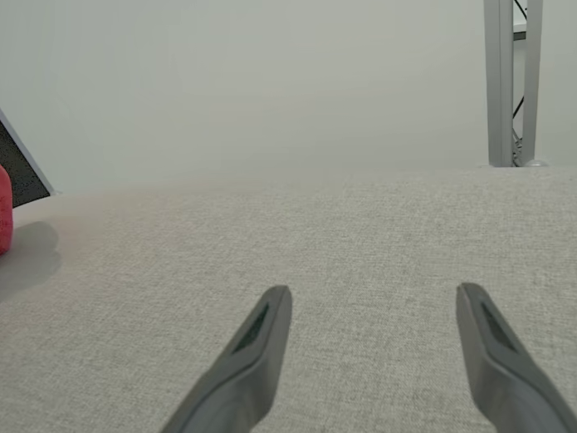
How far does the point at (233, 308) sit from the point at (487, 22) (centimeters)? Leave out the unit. 49.0
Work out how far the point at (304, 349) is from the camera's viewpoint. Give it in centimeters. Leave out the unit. 18.5
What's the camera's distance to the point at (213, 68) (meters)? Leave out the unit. 0.704
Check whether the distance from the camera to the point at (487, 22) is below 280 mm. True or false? False.
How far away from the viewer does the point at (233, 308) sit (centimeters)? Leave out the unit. 22.8
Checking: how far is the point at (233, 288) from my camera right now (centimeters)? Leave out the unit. 24.4
